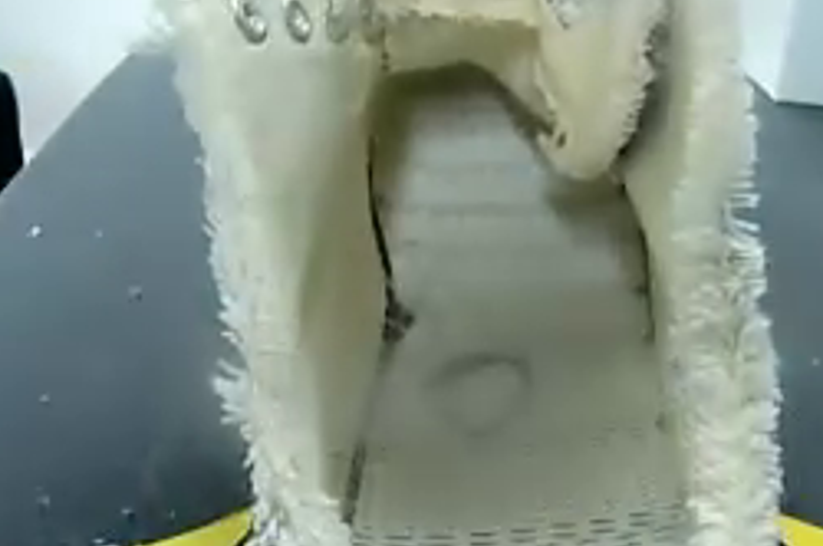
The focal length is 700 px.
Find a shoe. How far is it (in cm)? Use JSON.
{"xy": [515, 458], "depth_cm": 12.1}
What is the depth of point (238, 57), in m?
0.107
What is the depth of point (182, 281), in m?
0.184
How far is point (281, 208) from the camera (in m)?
0.108
